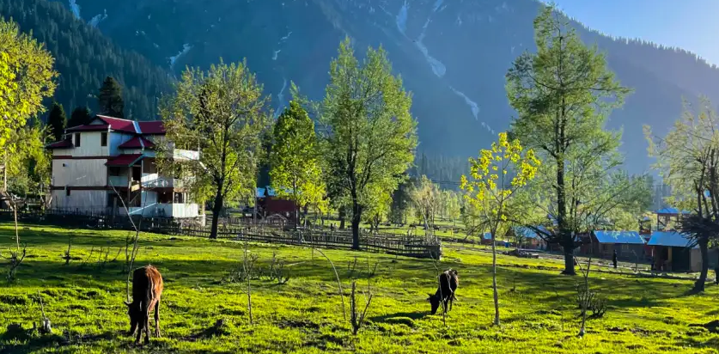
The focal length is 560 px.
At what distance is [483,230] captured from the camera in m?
34.2

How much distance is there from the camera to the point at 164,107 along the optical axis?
51.8 metres

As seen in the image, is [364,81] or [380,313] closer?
[380,313]

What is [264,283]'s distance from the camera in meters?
23.5

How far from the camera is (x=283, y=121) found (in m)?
65.6

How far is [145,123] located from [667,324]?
56.9 metres

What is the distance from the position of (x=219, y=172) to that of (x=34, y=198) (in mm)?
32826

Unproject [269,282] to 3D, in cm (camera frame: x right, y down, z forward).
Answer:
(-397, 457, 2402)

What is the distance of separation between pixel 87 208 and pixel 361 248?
30523mm

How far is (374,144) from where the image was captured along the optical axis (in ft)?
152

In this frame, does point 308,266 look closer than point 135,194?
Yes

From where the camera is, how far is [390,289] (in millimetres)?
25628

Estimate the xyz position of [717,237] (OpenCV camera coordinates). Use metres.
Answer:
(23.29, 3.97, 39.75)

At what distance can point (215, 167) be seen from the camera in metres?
45.2

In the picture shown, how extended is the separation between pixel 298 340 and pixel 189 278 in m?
9.30

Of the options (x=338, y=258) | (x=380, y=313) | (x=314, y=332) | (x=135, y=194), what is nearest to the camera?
(x=314, y=332)

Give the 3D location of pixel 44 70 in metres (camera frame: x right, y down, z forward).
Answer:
(-28.21, -9.49, 47.02)

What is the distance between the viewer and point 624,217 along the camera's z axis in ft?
136

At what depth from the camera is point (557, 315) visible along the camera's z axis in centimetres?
2292

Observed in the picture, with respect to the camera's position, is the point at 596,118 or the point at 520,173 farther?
the point at 596,118

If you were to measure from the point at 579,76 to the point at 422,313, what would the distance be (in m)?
27.3

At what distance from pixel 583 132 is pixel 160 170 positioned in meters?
35.2

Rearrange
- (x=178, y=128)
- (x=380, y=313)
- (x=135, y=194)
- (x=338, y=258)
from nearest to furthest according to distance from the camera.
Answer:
1. (x=380, y=313)
2. (x=338, y=258)
3. (x=178, y=128)
4. (x=135, y=194)
